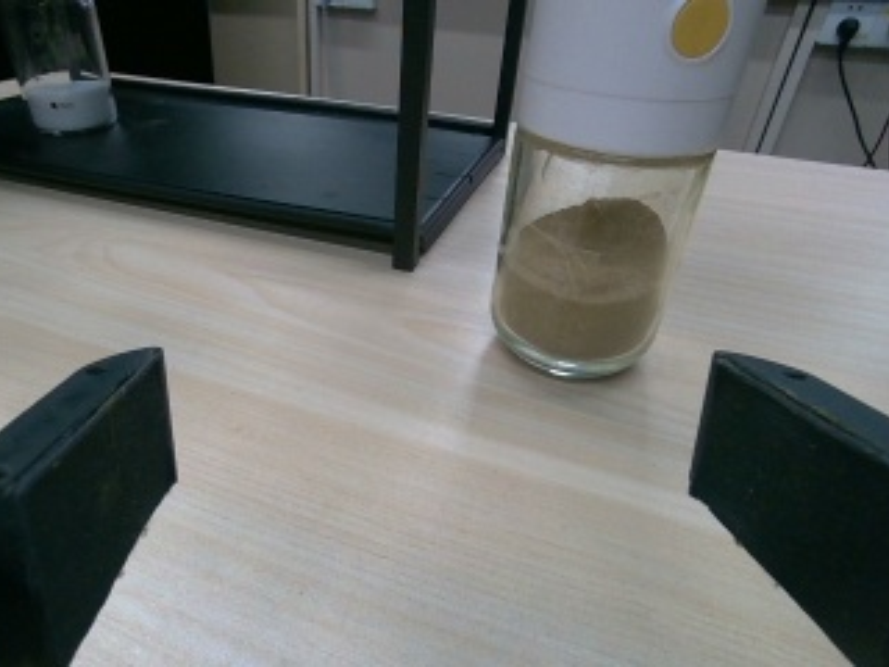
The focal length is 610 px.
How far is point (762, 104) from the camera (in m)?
1.365
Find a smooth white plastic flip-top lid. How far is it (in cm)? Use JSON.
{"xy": [634, 62], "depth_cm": 15.2}
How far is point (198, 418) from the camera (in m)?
0.193
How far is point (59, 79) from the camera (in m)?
0.392
